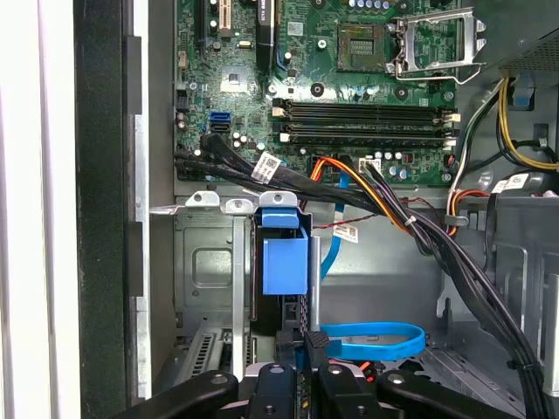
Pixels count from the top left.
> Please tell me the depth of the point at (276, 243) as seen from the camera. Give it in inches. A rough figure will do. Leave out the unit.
6
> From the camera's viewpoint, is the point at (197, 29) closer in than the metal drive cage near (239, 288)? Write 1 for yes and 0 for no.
0
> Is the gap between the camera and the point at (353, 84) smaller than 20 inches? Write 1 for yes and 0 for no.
1
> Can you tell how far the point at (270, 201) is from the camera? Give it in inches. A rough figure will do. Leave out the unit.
6
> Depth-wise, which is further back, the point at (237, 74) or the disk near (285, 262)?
point at (237, 74)
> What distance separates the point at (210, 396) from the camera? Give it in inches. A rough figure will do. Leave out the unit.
4
